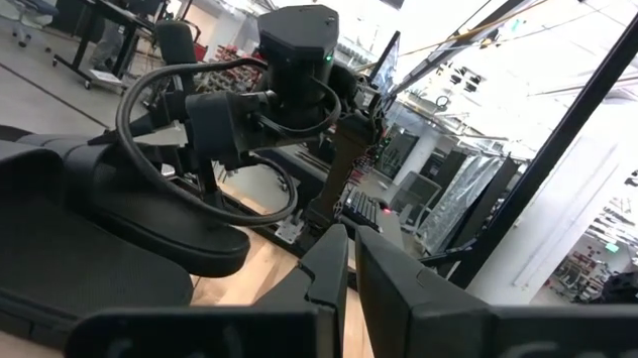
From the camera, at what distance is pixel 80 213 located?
25.7 centimetres

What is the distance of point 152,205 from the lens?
0.295m

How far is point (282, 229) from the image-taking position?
83.4cm

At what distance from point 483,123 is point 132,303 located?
4.857 meters

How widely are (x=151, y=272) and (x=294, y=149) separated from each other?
1039mm

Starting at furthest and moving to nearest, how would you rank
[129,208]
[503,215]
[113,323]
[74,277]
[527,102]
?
[527,102] → [503,215] → [129,208] → [74,277] → [113,323]

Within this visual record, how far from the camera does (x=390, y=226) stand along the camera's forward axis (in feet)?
4.252

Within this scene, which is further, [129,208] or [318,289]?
[129,208]

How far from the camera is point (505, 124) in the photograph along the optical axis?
13.985 feet

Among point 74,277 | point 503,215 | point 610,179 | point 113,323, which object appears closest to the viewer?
point 113,323

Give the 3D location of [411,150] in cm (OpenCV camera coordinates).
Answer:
(131.9, -40.3, 466.4)

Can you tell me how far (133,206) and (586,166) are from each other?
4.091m

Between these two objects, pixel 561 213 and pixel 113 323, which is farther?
pixel 561 213

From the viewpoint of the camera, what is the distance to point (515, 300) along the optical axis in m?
3.327

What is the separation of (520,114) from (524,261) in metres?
1.966

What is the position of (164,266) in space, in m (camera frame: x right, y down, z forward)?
(-0.119, 0.067, 0.250)

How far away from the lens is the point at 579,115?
662mm

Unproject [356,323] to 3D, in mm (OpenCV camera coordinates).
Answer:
(77, 294, 660)

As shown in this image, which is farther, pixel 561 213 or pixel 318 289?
pixel 561 213

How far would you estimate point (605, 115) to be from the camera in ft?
10.636

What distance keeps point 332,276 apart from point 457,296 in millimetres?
24

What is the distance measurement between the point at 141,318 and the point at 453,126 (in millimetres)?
4922

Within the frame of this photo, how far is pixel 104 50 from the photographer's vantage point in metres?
3.868
